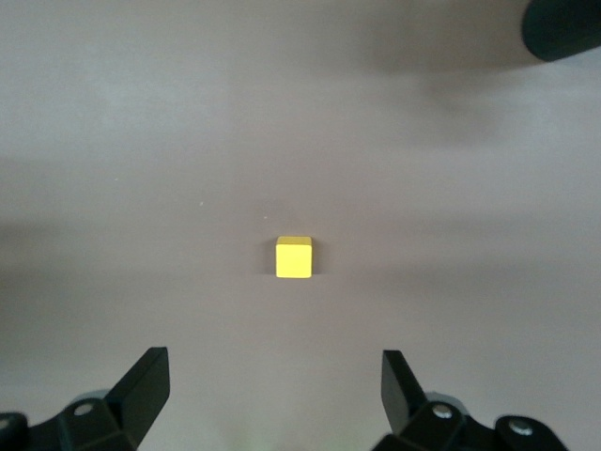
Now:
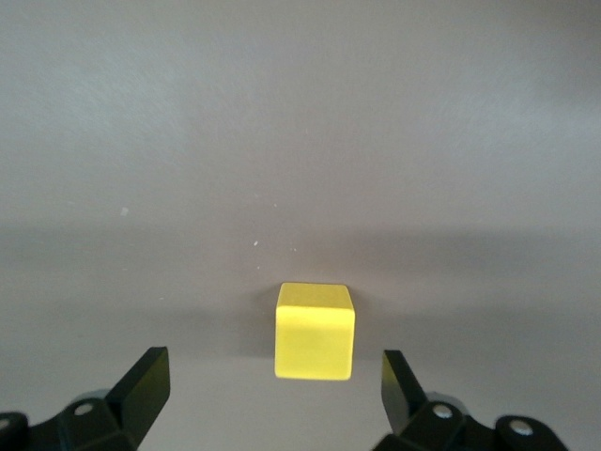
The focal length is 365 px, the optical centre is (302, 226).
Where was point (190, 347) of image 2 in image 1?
[234, 270]
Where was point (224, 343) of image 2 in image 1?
[251, 268]
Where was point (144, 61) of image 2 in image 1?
[210, 133]
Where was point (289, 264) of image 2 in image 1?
[282, 227]
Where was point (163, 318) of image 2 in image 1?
[221, 256]
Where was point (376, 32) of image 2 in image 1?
[319, 117]
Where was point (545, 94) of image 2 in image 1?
[401, 143]
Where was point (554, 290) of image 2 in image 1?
[412, 237]
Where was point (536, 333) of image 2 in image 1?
[405, 258]
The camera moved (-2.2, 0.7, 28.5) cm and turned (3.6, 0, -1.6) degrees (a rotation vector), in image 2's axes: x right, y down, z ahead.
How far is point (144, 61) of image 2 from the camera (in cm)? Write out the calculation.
In image 1: (210, 133)
Lens distortion: small
Corrected for the turn = (210, 133) rotated by (-3.6, 0, 1.6) degrees = (214, 155)
Parallax in y = 155 - 61 = 94 px
Pixels from centre = 155 - 226 = -71 px
Depth = (focal length · move down - pixels from centre · move ahead) / parallax = (365 · 0.7 - (-71) · 28.5) / 94 = (255.5 - (-2023.5)) / 94 = 2279 / 94 = 24.2 cm
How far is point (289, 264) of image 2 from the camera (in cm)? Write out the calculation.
In image 1: (282, 227)
Lens distortion: small
Corrected for the turn = (282, 227) rotated by (-3.6, 0, 1.6) degrees = (282, 249)
Parallax in y = 249 - 264 = -15 px
Pixels from centre = 249 - 226 = 23 px
Depth = (focal length · move down - pixels from centre · move ahead) / parallax = (365 · 0.7 - 23 · 28.5) / (-15) = (255.5 - 655.5) / (-15) = -400 / (-15) = 26.7 cm
